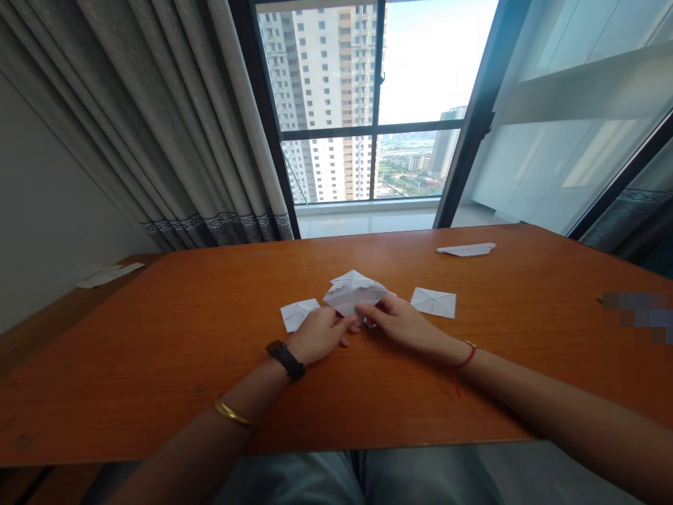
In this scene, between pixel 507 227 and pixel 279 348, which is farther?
pixel 507 227

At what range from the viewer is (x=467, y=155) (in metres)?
1.066

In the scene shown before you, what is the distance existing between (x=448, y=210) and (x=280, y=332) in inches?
51.59

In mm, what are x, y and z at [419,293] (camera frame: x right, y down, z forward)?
(161, 107, 432)

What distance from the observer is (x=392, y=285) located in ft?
1.549

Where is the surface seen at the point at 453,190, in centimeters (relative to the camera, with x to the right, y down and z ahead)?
(64.2, -45.0, 121.5)

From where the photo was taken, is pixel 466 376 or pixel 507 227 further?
pixel 507 227

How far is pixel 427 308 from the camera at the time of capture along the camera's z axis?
0.398 metres

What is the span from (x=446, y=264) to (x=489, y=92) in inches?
39.00

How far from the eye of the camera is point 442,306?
401 mm

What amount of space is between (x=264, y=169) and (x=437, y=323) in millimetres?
869

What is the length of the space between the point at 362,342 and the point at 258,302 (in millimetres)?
242

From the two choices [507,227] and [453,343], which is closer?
[453,343]

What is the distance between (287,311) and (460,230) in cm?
61.7

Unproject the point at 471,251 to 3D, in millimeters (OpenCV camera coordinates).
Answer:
(347, -5, 573)

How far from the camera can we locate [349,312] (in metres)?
0.342

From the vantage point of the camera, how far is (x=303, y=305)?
428 millimetres

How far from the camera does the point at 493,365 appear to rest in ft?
0.814

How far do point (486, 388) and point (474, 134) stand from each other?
1.258 m

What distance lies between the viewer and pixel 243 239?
1195 millimetres

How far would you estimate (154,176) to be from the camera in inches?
32.87
